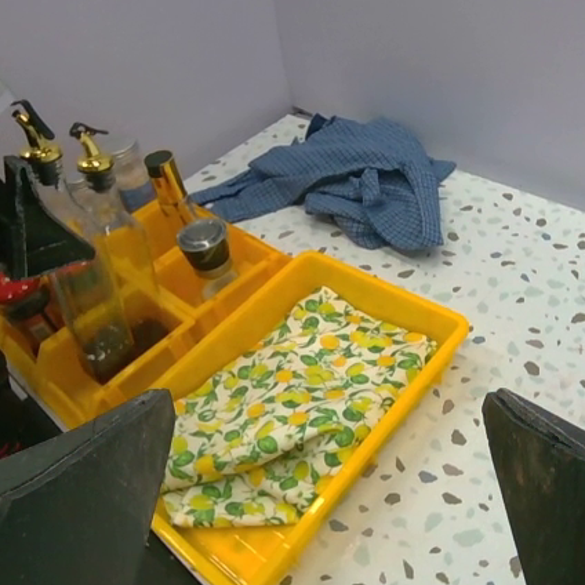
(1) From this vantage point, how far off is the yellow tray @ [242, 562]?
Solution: 51.4 centimetres
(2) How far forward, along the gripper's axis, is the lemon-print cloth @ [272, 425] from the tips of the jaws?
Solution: 19.3 centimetres
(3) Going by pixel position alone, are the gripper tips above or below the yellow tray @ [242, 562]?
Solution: Above
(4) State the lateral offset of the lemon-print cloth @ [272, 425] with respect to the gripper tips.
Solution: Left by 5.8 centimetres
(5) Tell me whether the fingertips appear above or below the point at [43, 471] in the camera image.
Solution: Above
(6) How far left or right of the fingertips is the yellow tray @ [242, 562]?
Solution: Left by 8.3 centimetres
